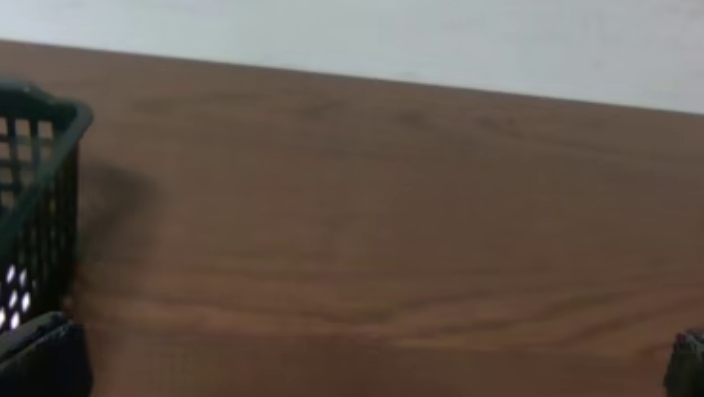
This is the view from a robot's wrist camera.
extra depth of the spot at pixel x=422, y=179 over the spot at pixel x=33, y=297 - 17.1 centimetres
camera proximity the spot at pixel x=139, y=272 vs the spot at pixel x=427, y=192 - The spot at pixel x=139, y=272
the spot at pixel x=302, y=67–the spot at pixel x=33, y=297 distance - 36.4 centimetres
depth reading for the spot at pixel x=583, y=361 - 33.7 centimetres
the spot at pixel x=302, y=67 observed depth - 60.2 centimetres
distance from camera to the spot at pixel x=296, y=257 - 38.1 centimetres
